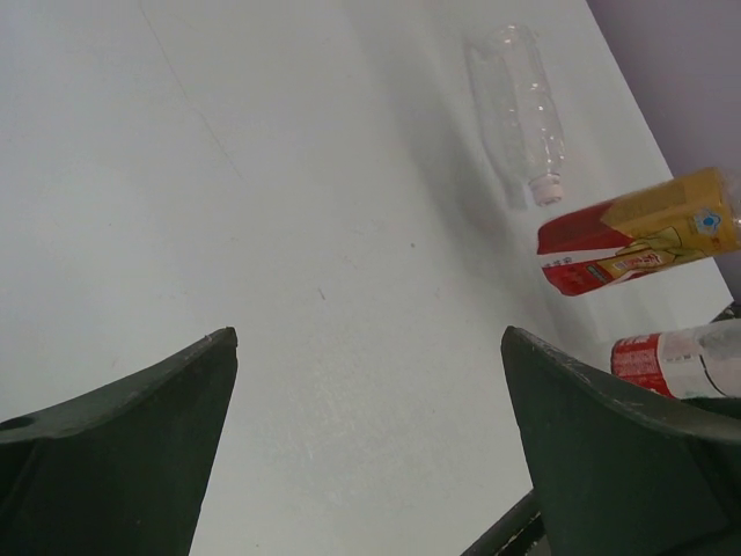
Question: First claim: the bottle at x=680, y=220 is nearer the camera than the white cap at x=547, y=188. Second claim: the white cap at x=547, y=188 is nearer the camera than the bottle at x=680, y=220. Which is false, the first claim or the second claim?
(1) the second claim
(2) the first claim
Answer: (1) the second claim

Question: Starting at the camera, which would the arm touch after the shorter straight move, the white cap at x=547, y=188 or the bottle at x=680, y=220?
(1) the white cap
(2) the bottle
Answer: (2) the bottle

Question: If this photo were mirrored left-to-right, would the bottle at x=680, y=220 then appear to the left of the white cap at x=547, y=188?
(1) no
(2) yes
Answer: (2) yes

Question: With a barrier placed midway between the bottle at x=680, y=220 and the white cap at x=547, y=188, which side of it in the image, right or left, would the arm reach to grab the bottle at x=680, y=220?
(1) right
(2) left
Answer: (1) right

